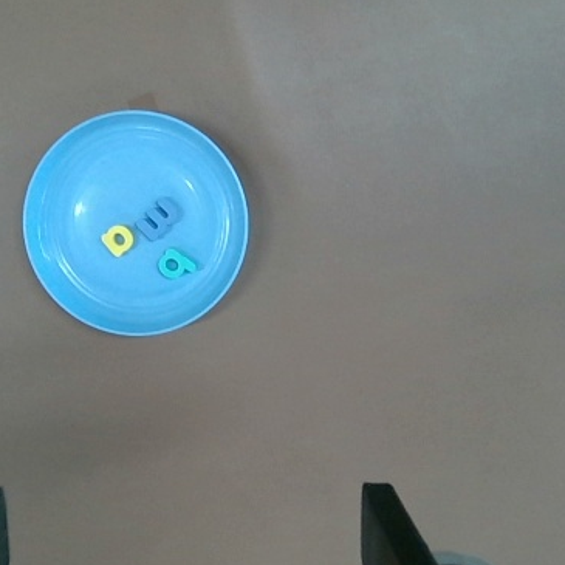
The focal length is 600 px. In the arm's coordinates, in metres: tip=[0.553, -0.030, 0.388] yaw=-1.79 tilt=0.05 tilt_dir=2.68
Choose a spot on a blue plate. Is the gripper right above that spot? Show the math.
Blue plate: pixel (78, 188)
Going straight down, the gripper lands at: (218, 282)
Error right in the picture: about -0.125 m
Error up in the picture: about 0.086 m
Picture right, in the arm's axes = (cos(yaw), sin(yaw)) = (cos(-1.79), sin(-1.79)) = (-0.217, -0.976)
Picture up, in the arm's axes = (-sin(yaw), cos(yaw)) = (0.976, -0.217)
Move = error right * picture right + error up * picture up = -0.125 * (-0.217, -0.976) + 0.086 * (0.976, -0.217) = (0.111, 0.103) m
Goal = tip + move = (0.553, -0.030) + (0.111, 0.103) = (0.664, 0.073) m
Length of the move = sqrt(0.111^2 + 0.103^2) = 0.151 m
Lined up (within 0.02 m)? 0.151 >= 0.02, so no
